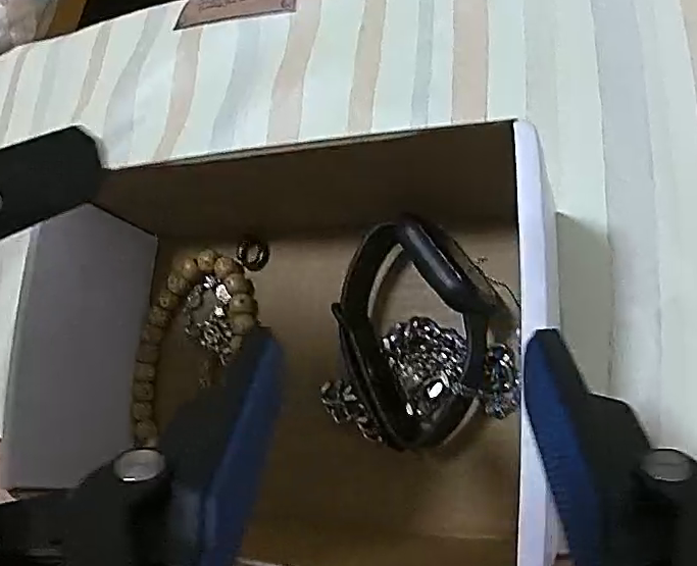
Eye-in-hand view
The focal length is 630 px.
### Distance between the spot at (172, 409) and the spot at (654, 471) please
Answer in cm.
21.3 cm

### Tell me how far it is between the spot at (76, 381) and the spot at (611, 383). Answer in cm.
19.4 cm

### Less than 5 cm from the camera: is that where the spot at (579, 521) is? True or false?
false

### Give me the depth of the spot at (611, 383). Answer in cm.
19.2 cm

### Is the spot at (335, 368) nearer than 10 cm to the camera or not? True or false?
false

